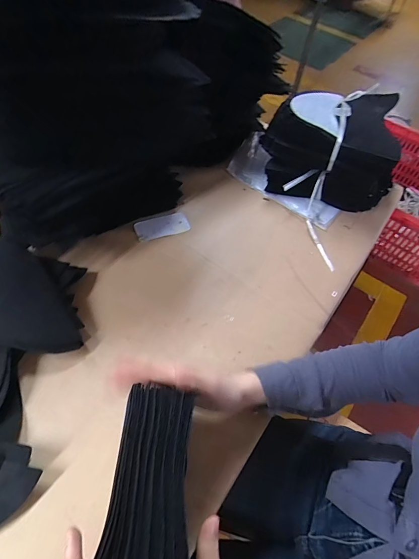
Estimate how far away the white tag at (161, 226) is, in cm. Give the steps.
Edges: (135, 233), (188, 221)
Real size ≈ 10.9 cm
Size in pixels = √((188 - 135)² + (233 - 221)²) = 54 px
Focal length ≈ 320 px
Depth = focal length · real size / size in pixels = 320 · 10.9 / 54 = 64.6 cm
